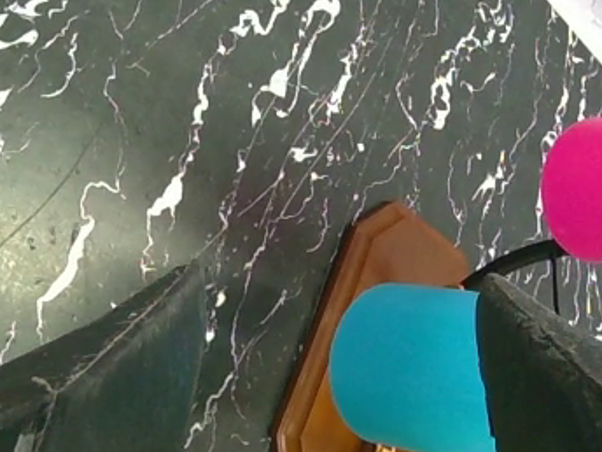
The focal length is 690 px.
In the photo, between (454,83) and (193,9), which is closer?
(193,9)

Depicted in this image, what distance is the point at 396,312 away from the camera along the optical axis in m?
0.312

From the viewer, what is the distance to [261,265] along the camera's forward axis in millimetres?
436

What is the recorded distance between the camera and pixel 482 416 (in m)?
0.276

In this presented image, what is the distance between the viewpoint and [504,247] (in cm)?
59.0

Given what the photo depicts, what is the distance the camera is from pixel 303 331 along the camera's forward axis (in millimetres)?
455

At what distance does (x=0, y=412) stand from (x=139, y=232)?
31.7cm

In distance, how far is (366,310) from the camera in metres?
0.323

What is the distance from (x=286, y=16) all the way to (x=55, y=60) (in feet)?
0.519

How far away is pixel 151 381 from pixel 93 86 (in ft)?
0.959

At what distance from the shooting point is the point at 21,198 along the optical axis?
0.349 meters

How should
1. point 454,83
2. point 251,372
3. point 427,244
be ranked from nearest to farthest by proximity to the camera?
1. point 251,372
2. point 427,244
3. point 454,83

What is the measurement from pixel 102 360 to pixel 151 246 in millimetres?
301

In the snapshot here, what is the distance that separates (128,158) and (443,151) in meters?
0.266

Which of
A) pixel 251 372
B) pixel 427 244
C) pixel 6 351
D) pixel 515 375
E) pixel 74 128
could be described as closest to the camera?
pixel 515 375

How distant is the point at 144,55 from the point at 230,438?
0.755ft

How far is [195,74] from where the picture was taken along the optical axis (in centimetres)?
40.9

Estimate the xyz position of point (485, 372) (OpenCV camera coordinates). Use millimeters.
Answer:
(37, 29, 135)

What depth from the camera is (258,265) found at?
434 millimetres

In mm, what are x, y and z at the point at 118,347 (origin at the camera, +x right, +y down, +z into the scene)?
(-26, 17, 99)

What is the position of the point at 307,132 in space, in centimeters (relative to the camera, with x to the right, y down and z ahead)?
(0.5, -6.3, 46.1)

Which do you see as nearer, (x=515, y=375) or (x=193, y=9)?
(x=515, y=375)
